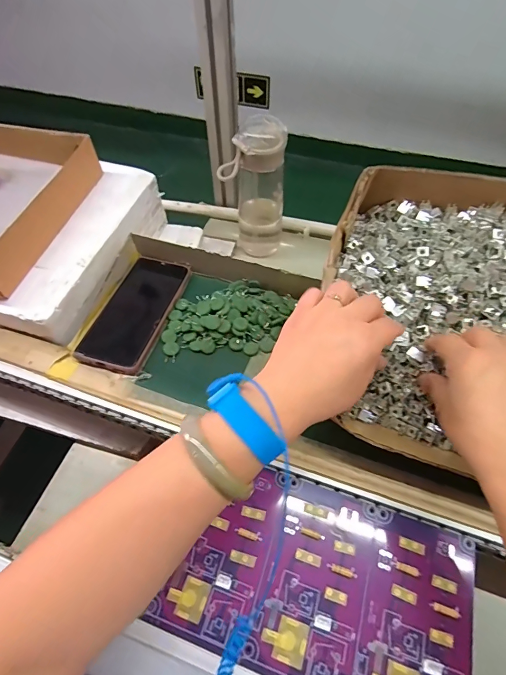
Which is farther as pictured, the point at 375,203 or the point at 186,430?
the point at 375,203

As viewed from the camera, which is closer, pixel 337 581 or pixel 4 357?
pixel 337 581

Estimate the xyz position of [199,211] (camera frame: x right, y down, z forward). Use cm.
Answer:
(-10.5, -24.5, 73.8)

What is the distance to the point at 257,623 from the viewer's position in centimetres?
30.2

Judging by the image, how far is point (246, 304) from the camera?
0.452 meters

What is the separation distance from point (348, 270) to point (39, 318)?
345 mm

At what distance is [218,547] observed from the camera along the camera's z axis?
33.3 centimetres

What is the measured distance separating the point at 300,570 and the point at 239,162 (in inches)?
19.69

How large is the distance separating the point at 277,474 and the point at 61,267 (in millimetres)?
353

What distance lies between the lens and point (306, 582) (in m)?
0.318

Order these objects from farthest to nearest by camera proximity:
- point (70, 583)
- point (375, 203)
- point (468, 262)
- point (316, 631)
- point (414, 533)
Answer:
point (375, 203) > point (468, 262) > point (414, 533) > point (316, 631) > point (70, 583)

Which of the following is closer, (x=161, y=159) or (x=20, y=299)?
(x=20, y=299)

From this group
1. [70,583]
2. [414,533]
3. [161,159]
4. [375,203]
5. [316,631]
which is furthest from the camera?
[161,159]

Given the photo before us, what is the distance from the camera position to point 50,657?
0.205 meters

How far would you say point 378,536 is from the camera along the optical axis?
1.104ft

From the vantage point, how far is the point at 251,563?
326 millimetres

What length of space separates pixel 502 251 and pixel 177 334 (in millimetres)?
349

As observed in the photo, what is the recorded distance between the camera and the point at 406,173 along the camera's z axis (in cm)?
39.7

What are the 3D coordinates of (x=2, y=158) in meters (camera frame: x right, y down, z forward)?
(-0.402, -0.287, 0.609)

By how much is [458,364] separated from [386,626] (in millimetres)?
216

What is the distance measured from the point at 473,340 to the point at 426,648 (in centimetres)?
24.2

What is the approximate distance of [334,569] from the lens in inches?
12.73

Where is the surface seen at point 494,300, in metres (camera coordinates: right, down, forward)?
(0.229, -0.035, 0.360)
